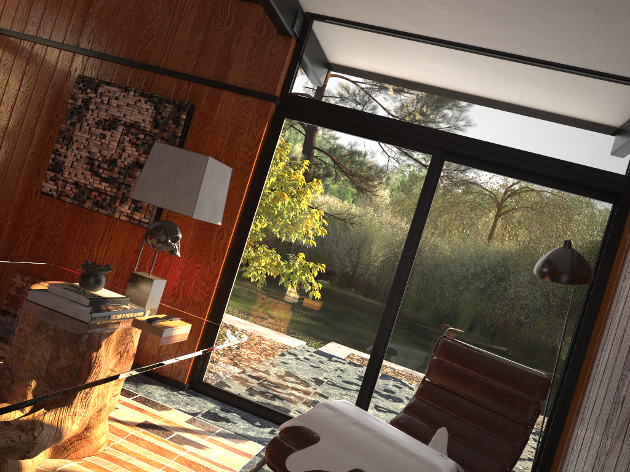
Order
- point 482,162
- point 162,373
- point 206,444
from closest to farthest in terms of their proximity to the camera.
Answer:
point 206,444 < point 482,162 < point 162,373

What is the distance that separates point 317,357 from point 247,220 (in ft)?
3.22

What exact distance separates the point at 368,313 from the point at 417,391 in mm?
670

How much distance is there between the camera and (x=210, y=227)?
11.6 ft

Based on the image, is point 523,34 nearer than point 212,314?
Yes

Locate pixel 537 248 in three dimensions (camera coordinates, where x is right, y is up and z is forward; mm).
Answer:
(1302, -74, 3195)

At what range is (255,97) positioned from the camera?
11.6 feet

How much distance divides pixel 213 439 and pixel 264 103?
2040 mm

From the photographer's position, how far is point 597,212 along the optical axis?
3.14 metres

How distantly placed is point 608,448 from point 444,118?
1.97 meters

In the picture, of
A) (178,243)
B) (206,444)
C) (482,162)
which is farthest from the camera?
(482,162)

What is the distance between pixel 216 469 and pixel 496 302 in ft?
5.95

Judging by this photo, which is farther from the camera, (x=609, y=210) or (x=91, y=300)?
(x=609, y=210)

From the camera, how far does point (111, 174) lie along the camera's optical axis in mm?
3648

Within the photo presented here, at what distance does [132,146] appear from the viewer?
3643mm

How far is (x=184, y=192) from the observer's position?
2.34 m

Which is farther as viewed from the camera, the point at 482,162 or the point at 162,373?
the point at 162,373

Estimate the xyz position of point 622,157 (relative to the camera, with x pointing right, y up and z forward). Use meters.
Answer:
(1.75, 0.45, 3.09)

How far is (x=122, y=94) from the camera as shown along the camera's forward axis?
3678 millimetres

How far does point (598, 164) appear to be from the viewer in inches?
123

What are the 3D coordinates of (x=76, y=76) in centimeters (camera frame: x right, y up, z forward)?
(-168, 113, 385)

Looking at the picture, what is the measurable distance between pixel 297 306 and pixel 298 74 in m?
1.51

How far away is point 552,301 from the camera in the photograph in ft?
10.3
